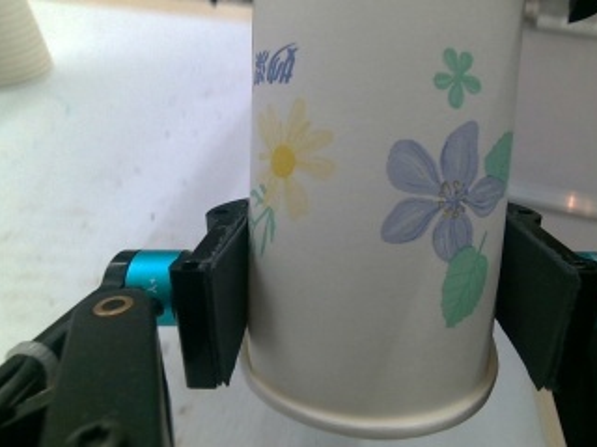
By my estimate, the cup at (x=375, y=187) is 7.1 cm from the camera.
As the crow flies, the point at (x=480, y=423) to the cup at (x=375, y=187) is 13.8 cm.
The estimated depth of the point at (x=269, y=211) from the camera is 8.1 cm.
